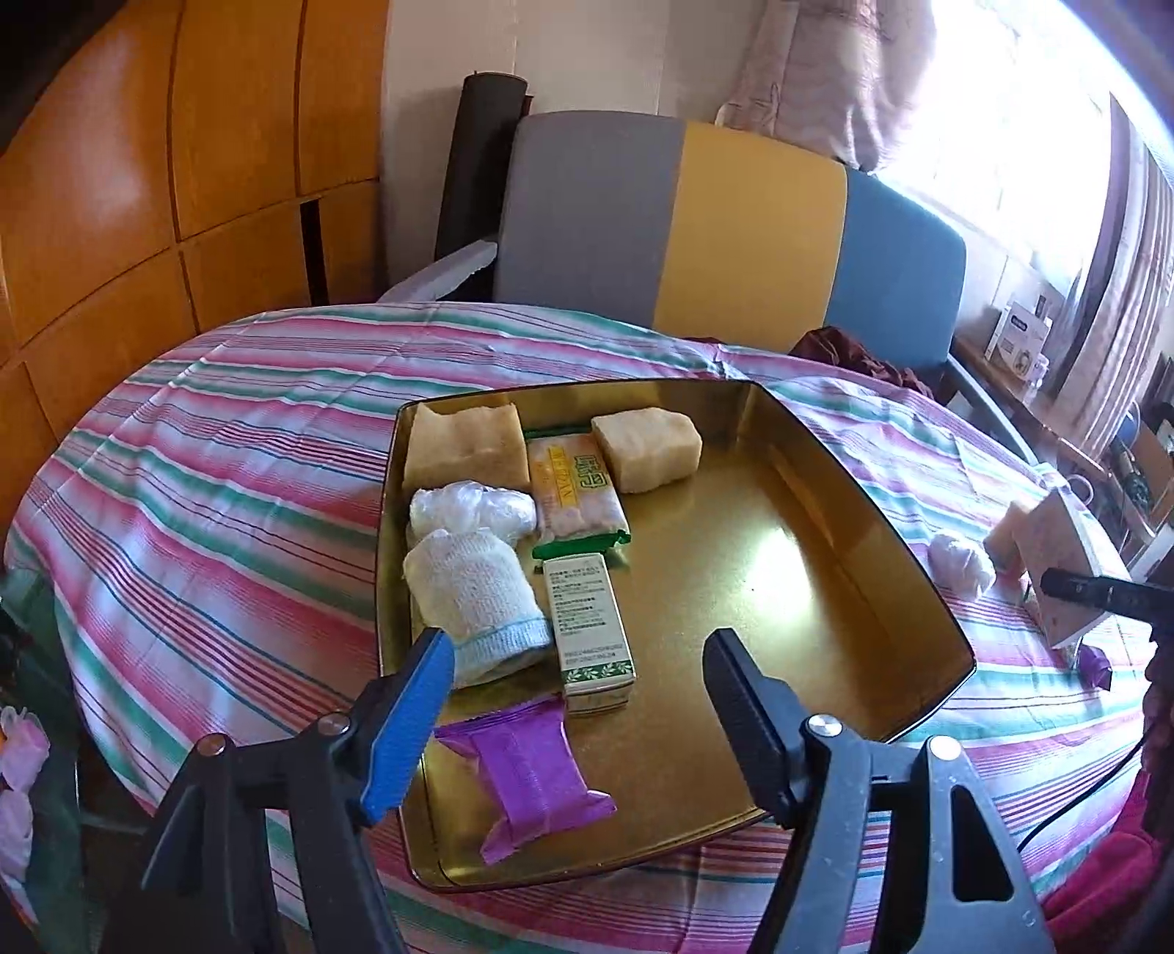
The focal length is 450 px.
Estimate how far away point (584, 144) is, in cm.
75.2
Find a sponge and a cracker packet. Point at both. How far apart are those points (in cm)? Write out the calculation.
Sponge: pixel (654, 445), depth ≈ 28.7 cm
Cracker packet: pixel (580, 514), depth ≈ 26.5 cm
Difference in the image plane ≈ 6.5 cm
Depth difference = 28.7 - 26.5 = 2.2 cm
Total distance = sqrt(difference in the image plane^2 + depth difference^2) = sqrt(6.5^2 + 2.2^2) = 6.9 cm
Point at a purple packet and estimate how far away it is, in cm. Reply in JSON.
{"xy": [519, 750], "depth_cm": 15.2}
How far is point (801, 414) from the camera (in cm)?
40.8
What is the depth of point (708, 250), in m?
0.82
